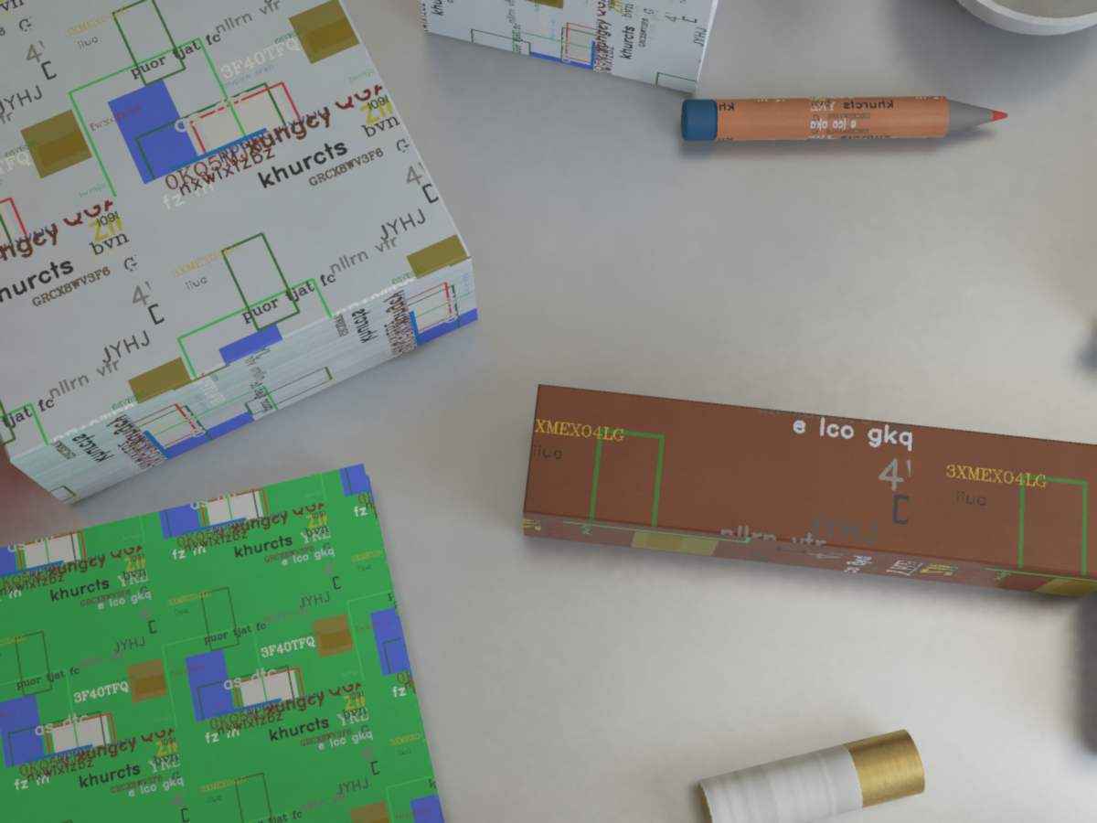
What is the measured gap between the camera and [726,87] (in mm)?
582

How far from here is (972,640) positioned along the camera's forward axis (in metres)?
0.524

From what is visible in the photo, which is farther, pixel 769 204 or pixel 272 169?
pixel 769 204

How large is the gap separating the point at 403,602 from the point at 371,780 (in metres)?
0.063

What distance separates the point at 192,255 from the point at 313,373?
0.060 metres

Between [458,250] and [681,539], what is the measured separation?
12.0cm

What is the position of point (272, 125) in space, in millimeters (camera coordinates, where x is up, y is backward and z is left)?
(94, -508, 91)

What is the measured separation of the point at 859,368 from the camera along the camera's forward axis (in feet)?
1.807

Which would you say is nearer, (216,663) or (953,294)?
(216,663)

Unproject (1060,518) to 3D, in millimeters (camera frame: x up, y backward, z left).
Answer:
(-34, -497, -165)

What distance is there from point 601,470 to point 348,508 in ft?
0.284

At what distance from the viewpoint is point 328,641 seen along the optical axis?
1.656 feet

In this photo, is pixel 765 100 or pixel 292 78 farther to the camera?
pixel 765 100

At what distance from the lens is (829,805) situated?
49.0cm

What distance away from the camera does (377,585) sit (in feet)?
1.674

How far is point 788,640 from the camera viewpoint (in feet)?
1.717

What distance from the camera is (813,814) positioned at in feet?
1.612
